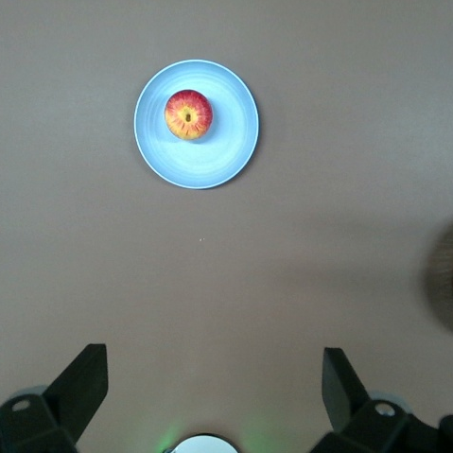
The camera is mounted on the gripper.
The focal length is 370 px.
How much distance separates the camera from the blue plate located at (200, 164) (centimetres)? 60.6 centimetres
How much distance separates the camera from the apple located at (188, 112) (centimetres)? 54.0 centimetres
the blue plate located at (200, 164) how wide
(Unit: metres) 0.200 metres
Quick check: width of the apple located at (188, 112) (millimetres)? 70 millimetres
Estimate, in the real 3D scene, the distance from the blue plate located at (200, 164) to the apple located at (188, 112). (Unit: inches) 3.7 inches
